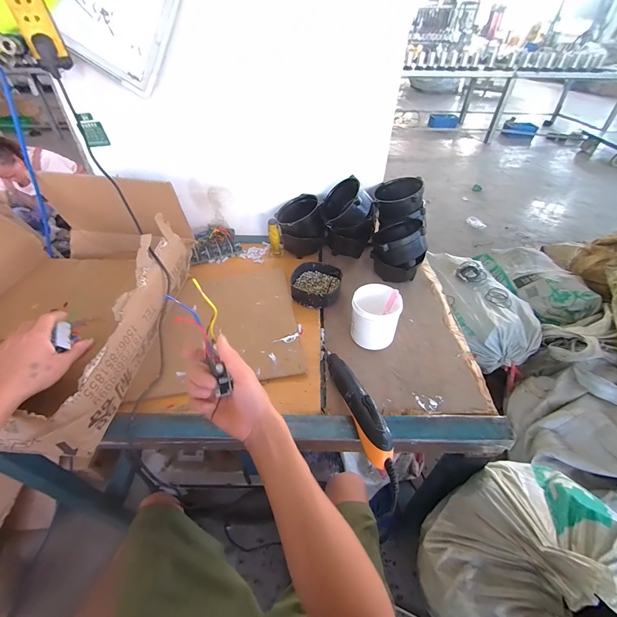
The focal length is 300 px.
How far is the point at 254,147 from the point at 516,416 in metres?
1.383

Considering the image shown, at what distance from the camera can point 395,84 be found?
29.33 inches

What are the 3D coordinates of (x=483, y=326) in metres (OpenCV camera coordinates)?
(0.752, 0.079, 1.303)

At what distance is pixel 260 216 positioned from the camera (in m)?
0.953

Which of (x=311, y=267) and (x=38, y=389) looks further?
(x=311, y=267)

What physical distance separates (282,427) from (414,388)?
29.8 centimetres

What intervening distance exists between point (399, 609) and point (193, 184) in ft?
5.007

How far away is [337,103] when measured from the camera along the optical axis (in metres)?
0.790

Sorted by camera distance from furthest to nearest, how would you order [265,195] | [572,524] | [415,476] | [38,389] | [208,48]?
[415,476] → [265,195] → [208,48] → [572,524] → [38,389]

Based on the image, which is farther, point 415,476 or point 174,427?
point 415,476

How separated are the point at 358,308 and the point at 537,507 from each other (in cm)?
45.5

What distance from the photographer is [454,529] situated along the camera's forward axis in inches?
20.43

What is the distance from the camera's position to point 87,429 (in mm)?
465

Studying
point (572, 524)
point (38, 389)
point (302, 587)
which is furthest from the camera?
point (572, 524)

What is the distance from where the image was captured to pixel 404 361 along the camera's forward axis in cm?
61.3

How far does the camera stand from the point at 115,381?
19.75 inches

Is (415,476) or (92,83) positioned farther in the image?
(415,476)

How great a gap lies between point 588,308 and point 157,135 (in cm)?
199.7

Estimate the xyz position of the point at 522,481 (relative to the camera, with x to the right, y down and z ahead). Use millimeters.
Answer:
(405, 326, 571)

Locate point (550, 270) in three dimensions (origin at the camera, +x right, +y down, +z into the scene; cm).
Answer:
(139.2, -22.0, 174.1)

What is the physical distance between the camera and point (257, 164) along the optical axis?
2.858 ft

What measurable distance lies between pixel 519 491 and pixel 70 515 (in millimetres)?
1351

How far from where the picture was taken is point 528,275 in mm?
1746
